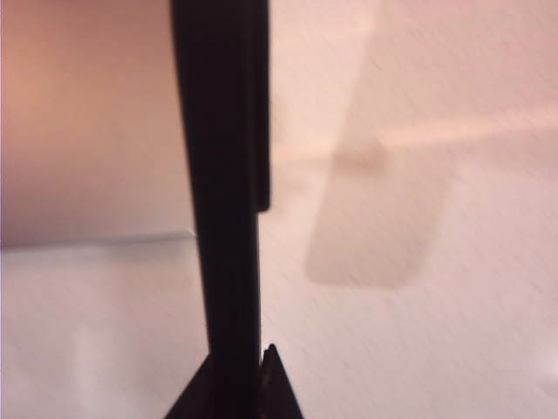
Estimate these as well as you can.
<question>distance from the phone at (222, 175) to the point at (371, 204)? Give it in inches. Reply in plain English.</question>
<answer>6.4 inches</answer>
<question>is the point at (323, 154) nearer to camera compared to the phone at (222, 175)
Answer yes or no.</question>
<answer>No.</answer>
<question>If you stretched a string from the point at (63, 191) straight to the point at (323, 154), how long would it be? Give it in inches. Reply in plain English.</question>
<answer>Roughly 6.5 inches in a straight line.</answer>
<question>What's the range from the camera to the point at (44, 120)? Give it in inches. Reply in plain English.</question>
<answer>Roughly 10.0 inches.</answer>
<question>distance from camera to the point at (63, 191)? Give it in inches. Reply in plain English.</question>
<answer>It's 9.9 inches away.</answer>
